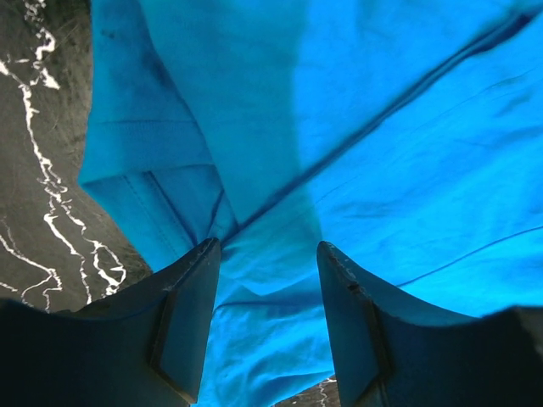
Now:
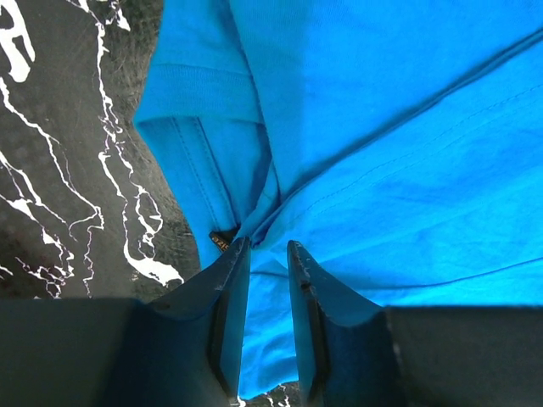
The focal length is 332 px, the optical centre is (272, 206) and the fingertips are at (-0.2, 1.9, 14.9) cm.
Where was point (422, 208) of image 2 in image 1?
[378, 221]
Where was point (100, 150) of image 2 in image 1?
[45, 212]
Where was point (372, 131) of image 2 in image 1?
[321, 158]
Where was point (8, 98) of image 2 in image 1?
out of view
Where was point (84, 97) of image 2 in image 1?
[18, 162]
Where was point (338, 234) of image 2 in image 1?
[303, 258]
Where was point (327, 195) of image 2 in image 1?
[286, 223]
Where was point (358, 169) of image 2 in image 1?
[312, 195]
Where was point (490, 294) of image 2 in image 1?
[449, 284]
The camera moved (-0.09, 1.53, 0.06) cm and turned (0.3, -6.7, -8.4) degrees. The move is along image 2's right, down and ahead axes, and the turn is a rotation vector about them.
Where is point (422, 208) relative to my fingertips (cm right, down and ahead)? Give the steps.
Same point in image 1: (378, 221)
Lens distortion: small
Without the rotation = (378, 221) rotated by (-0.3, 6.7, 8.4) degrees = (419, 242)
Parallax in y = 242 - 208 = 34 px
Pixels from centre = 242 - 206 = 36 px
Depth = (focal length * move down - pixels from centre * move ahead) / parallax = (332 * 1.53 - 36 * 0.06) / 34 = (507.96 - 2.16) / 34 = 505.8 / 34 = 14.9 cm
Right of the camera = (x - centre x) * depth / focal length = (422 - 272) * 14.9 / 332 = 6.7 cm
Down from the camera = (y - centre y) * depth / focal length = (208 - 206) * 14.9 / 332 = 0.1 cm
From the fingertips = (right, down, depth) - fingertips = (6.7, 0.1, 14.9) - (-0.2, 1.9, 14.9) = (6.9, -1.8, 0.0) cm
Between the fingers? no
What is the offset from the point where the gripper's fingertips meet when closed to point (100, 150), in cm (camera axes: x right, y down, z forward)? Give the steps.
Same point in image 1: (45, 212)
Lens distortion: small
Without the rotation = (45, 212) rotated by (-0.3, 6.7, 8.4) degrees = (99, 185)
Parallax in y = 185 - 150 = 35 px
Pixels from centre = 185 - 206 = -21 px
Depth = (focal length * move down - pixels from centre * move ahead) / parallax = (332 * 1.53 - (-21) * 0.06) / 35 = (507.96 - (-1.26)) / 35 = 509.22 / 35 = 14.5 cm
Right of the camera = (x - centre x) * depth / focal length = (100 - 272) * 14.5 / 332 = -7.5 cm
Down from the camera = (y - centre y) * depth / focal length = (150 - 206) * 14.5 / 332 = -2.4 cm
From the fingertips = (right, down, depth) - fingertips = (-7.5, -2.4, 14.5) - (-0.2, 1.9, 14.9) = (-7.3, -4.3, -0.4) cm
Between the fingers? no
